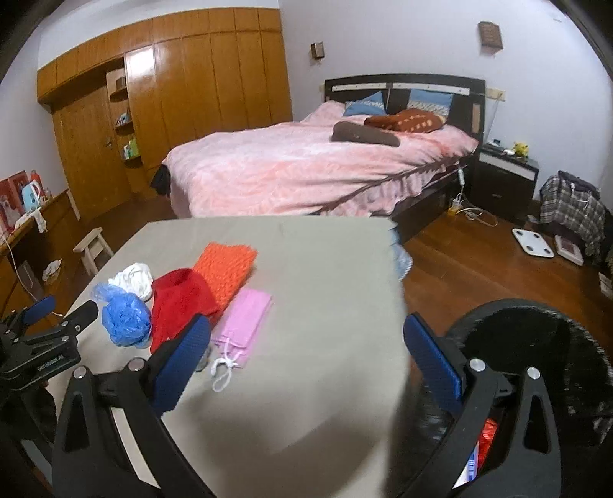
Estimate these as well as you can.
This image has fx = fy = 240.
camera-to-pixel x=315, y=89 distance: 8.6 feet.
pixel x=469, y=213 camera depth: 4.4 feet.
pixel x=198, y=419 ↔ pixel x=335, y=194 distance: 2.3 feet.
